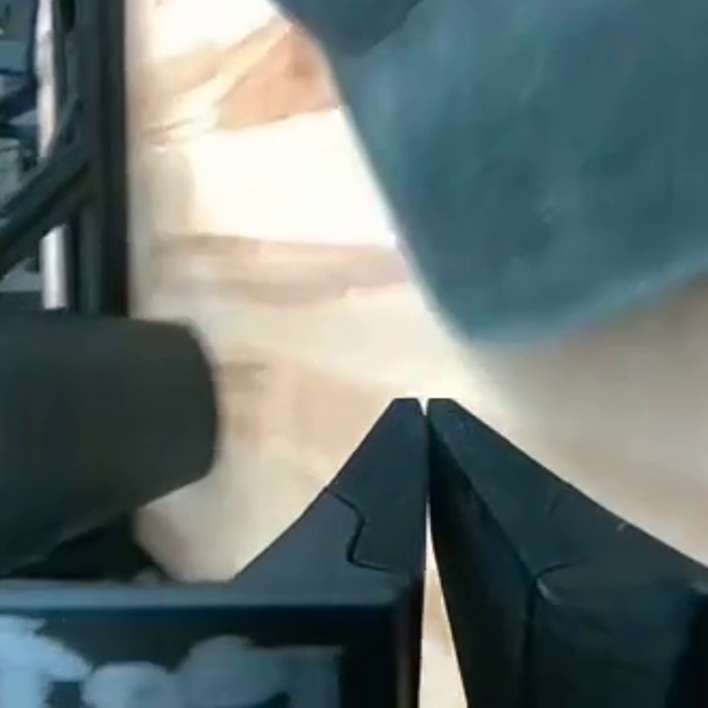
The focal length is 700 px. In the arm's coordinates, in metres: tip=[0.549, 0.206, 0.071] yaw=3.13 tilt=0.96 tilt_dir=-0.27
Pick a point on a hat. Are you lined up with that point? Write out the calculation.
Hat: at (655, 108)
Spot straight below the gripper: (681, 377)
Offset right in the picture: about 0.007 m (as if seen from straight overhead; perspective puts the point's pixel left of the landing spot)
Offset up in the picture: about 0.052 m
Picture right, in the arm's axes = (cos(yaw), sin(yaw)) = (cos(3.13), sin(3.13)) = (-1.000, 0.012)
Picture up, in the arm's axes = (-sin(yaw), cos(yaw)) = (-0.012, -1.000)
Move = offset right * picture right + offset up * picture up = 0.007 * (-1.000, 0.012) + 0.052 * (-0.012, -1.000) = (-0.008, -0.052) m
New position = tip + move = (0.549, 0.206) + (-0.008, -0.052) = (0.541, 0.154) m
Length of the move = sqrt((-0.008)^2 + (-0.052)^2) = 0.053 m
Lined up (within 0.02 m)? 0.053 >= 0.02, so no
